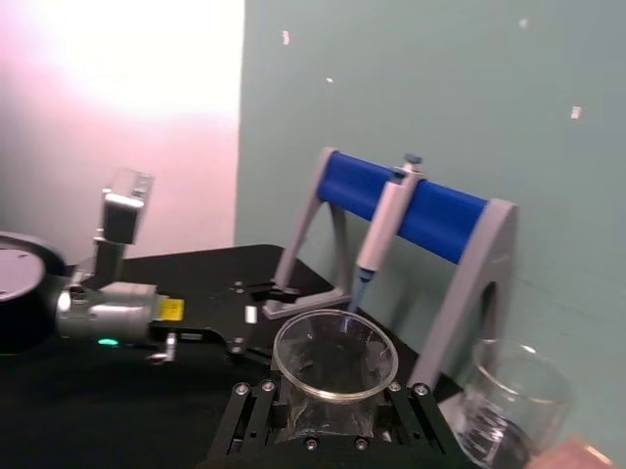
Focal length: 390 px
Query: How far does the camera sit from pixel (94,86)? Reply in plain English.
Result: Estimated at 85.8 centimeters.
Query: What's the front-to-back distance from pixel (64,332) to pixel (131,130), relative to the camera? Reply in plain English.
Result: Looks like 59.6 centimeters.
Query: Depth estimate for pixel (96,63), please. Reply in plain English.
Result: About 84.5 centimeters.
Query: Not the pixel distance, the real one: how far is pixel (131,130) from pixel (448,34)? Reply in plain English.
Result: Around 75.5 centimeters.
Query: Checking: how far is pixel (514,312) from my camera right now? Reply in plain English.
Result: It's about 44.6 centimeters away.
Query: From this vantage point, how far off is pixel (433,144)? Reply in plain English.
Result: 52.1 centimeters from the camera.
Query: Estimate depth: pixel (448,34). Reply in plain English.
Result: Estimated at 48.4 centimeters.
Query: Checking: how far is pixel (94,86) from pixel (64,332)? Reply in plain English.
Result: About 72.4 centimeters apart.
